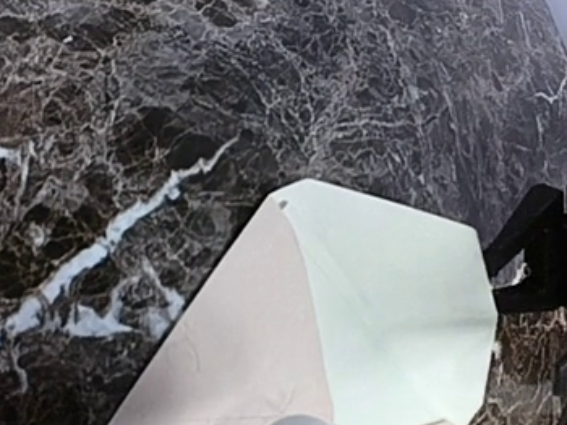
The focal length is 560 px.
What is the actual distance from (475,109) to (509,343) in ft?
0.504

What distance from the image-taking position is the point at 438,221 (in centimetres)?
28.0

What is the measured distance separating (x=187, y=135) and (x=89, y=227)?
0.050 meters

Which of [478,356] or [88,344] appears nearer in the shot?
[88,344]

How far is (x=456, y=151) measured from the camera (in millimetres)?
318

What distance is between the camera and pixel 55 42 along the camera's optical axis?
16.1 centimetres

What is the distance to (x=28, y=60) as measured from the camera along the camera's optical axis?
153 mm

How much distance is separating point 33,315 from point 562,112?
1.711ft

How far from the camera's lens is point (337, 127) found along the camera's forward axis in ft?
0.802

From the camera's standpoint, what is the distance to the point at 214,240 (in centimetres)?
18.5

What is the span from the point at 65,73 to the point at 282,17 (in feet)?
0.365

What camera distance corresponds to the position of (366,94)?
267 millimetres

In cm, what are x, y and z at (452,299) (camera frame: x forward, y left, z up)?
(24.0, -7.6, -3.8)

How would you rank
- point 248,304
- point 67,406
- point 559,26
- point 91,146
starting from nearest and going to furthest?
point 67,406 → point 91,146 → point 248,304 → point 559,26

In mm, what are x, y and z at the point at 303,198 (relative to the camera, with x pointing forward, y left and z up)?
(213, -8, 5)

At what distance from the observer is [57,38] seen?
16.2 centimetres

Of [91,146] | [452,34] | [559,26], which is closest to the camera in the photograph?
[91,146]

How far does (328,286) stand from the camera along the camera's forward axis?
0.213 m

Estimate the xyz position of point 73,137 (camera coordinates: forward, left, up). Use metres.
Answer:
(0.159, 0.063, 0.023)

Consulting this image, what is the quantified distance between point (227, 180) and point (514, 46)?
14.38 inches

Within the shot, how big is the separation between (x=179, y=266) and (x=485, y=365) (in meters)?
0.191

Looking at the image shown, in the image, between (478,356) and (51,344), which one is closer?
(51,344)

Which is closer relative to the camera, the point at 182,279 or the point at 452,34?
the point at 182,279
